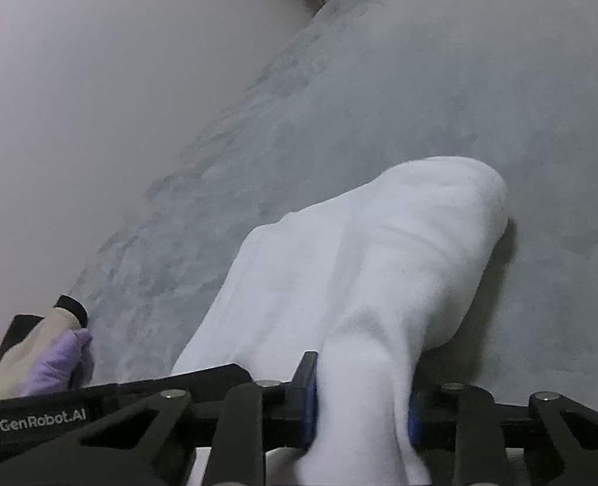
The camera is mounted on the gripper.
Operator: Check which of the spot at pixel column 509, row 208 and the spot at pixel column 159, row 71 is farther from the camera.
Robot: spot at pixel column 159, row 71
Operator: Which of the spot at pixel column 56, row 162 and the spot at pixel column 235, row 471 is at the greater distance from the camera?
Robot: spot at pixel column 56, row 162
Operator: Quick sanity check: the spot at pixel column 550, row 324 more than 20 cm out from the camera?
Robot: no
